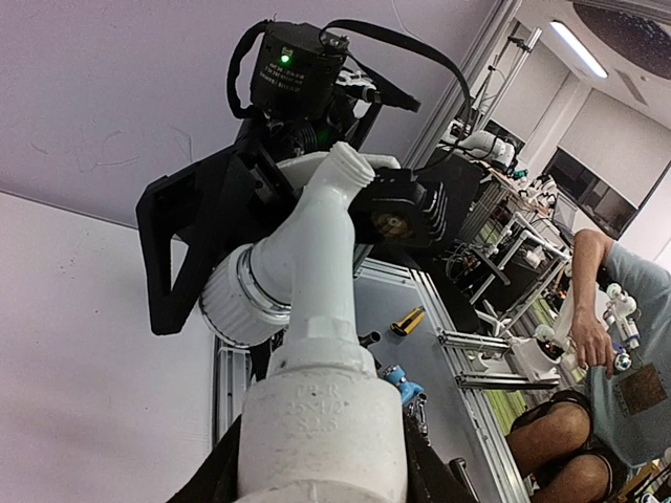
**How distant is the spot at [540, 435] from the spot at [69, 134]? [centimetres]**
around 114.2 cm

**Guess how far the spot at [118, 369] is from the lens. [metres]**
around 0.440 m

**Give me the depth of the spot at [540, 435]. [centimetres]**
around 59.6 cm

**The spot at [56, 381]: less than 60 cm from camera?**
yes

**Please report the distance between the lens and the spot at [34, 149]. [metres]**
around 0.540 m

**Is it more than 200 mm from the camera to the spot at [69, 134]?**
yes

